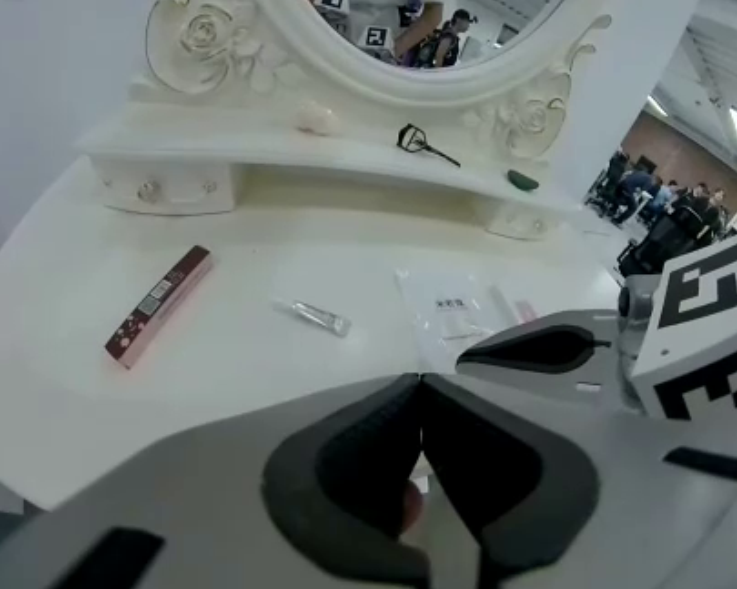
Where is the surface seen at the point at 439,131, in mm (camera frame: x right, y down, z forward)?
(107, -256, 373)

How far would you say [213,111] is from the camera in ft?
0.952

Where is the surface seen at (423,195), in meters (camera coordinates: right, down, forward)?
(0.093, -0.172, 0.449)

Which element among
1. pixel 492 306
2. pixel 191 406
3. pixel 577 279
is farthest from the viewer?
pixel 577 279

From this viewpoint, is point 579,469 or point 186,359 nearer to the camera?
point 579,469

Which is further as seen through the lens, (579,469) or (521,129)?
(521,129)

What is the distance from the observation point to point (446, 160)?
1.158 feet

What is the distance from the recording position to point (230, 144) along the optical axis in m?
0.253

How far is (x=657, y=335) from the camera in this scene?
0.234 ft

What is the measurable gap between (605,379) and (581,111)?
0.561 metres

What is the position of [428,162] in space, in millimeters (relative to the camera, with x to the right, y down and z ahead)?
(78, -176, 333)

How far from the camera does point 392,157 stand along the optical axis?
0.316 m

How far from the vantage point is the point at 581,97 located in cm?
33.4

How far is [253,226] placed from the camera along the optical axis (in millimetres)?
317

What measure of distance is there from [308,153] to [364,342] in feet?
0.679

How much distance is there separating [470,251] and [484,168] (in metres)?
0.142

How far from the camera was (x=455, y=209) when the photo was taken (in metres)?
0.446

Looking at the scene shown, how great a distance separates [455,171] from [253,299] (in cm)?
29.6

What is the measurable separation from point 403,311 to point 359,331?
54mm

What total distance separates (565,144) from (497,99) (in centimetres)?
22.7

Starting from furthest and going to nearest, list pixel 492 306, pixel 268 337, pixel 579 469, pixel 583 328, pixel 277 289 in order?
pixel 492 306 > pixel 277 289 > pixel 268 337 > pixel 583 328 > pixel 579 469

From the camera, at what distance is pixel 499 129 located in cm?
37.6

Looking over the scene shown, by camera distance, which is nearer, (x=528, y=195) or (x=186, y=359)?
(x=186, y=359)
